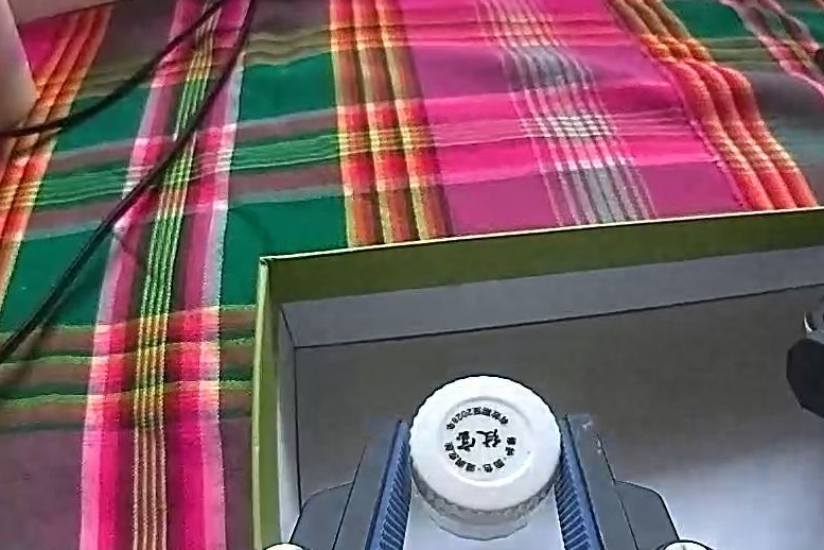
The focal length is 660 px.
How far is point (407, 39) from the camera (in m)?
0.25
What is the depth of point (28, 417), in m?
0.14
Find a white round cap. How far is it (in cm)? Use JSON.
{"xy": [483, 440], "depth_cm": 11.1}
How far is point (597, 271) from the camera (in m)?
0.15
